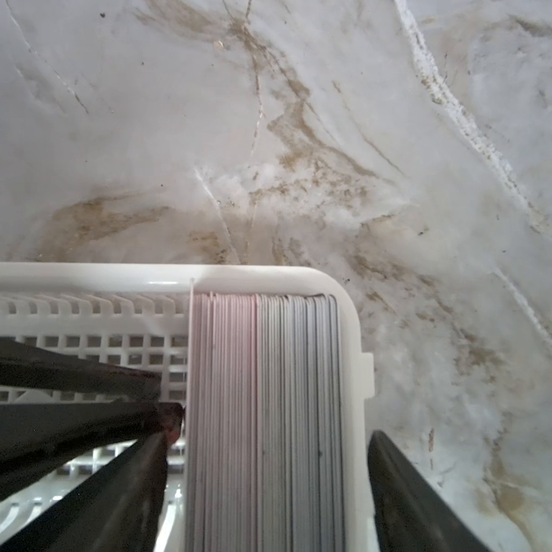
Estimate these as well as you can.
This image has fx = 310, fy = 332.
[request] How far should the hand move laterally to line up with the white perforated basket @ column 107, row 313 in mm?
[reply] For the white perforated basket: 76 millimetres left.
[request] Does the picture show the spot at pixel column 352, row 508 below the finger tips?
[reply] Yes.
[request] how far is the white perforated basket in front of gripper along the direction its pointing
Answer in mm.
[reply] It's 58 millimetres.
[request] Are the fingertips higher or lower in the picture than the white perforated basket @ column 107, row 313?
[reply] The fingertips are lower in the picture.
